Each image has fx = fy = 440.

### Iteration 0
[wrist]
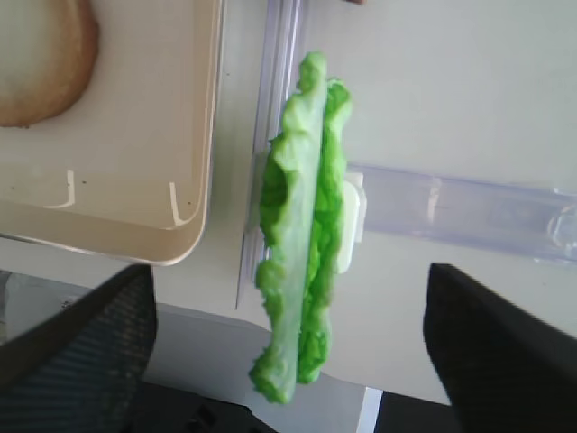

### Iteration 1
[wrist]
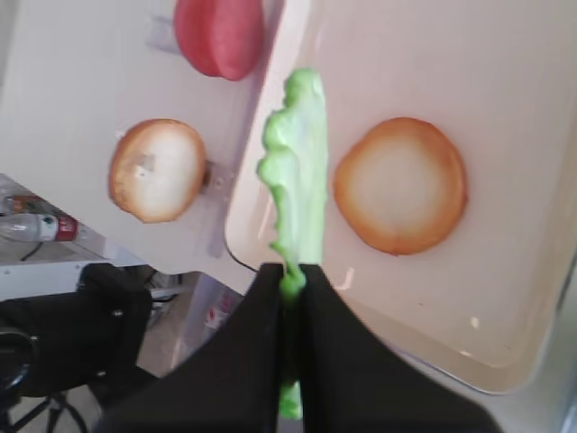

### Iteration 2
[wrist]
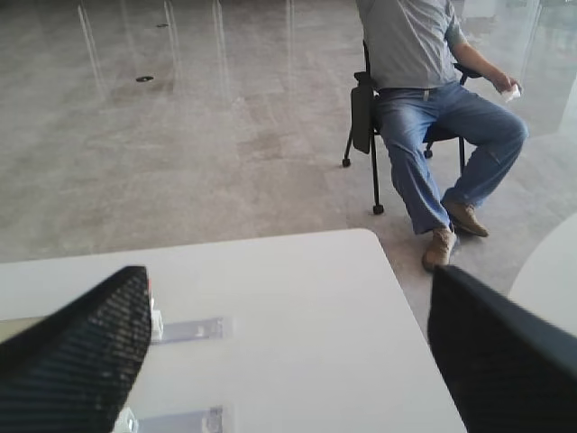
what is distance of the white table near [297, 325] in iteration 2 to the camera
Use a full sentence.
The z-distance from the camera to the white table near [297, 325] in iteration 2 is 663mm.
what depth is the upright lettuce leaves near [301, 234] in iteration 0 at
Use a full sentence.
In camera coordinates, the upright lettuce leaves near [301, 234] in iteration 0 has a depth of 113mm.
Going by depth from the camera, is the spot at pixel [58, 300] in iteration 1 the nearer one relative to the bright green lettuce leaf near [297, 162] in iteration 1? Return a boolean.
False
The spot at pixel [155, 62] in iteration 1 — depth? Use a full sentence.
Looking through the camera, the spot at pixel [155, 62] in iteration 1 is about 486mm away.
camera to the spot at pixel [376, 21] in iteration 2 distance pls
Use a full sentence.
The camera sees the spot at pixel [376, 21] in iteration 2 at a depth of 1716mm.
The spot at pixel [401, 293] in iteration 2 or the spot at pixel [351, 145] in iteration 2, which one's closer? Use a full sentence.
For the spot at pixel [351, 145] in iteration 2 versus the spot at pixel [401, 293] in iteration 2, closer to the camera is the spot at pixel [401, 293] in iteration 2.
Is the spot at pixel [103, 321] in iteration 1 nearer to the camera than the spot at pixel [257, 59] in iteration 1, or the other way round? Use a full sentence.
In the comparison between the spot at pixel [257, 59] in iteration 1 and the spot at pixel [103, 321] in iteration 1, the closer to the camera is the spot at pixel [257, 59] in iteration 1.
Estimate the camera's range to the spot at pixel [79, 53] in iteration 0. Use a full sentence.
In camera coordinates, the spot at pixel [79, 53] in iteration 0 has a depth of 214mm.
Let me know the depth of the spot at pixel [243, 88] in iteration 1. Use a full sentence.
The spot at pixel [243, 88] in iteration 1 lies at roughly 422mm from the camera.
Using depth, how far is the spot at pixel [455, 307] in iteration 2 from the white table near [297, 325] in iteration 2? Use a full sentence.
From the spot at pixel [455, 307] in iteration 2 to the white table near [297, 325] in iteration 2 it is 582mm.
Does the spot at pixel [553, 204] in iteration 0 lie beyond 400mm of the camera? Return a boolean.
False
